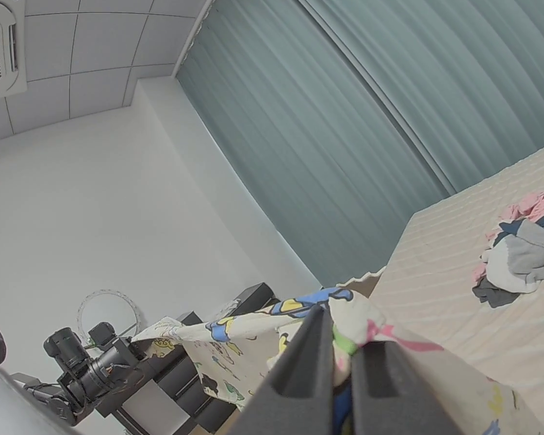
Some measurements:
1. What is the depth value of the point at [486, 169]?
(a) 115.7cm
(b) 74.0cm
a
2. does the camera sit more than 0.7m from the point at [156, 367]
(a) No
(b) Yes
b
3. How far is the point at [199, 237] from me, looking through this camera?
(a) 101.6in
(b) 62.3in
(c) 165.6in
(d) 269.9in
a
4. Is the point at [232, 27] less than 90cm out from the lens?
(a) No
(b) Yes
a
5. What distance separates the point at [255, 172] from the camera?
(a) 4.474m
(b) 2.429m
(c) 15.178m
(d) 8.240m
b
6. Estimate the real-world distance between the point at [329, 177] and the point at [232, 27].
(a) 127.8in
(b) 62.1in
b
